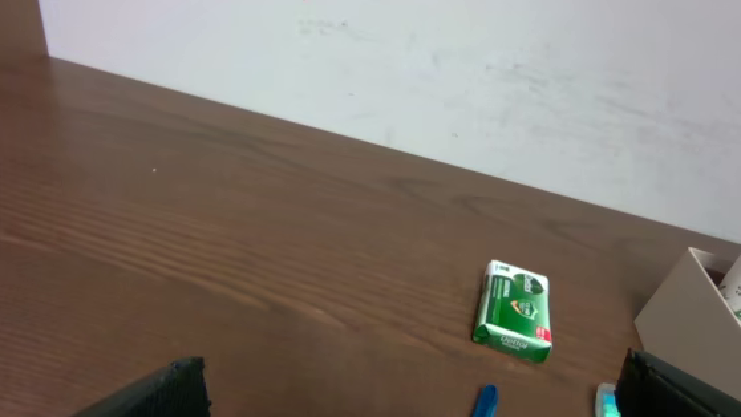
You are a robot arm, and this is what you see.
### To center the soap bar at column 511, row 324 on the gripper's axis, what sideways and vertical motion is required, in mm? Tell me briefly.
Move the gripper 83mm to the right and 143mm down.

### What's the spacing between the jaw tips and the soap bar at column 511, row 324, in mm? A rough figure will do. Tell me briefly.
My estimate: 254mm.

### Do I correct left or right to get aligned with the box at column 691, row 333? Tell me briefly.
Right!

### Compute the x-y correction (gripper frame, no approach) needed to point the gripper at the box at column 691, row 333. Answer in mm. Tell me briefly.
Shift 219mm to the right and 146mm down.

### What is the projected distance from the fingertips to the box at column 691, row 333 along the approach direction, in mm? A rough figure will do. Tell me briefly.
I'd say 185mm.

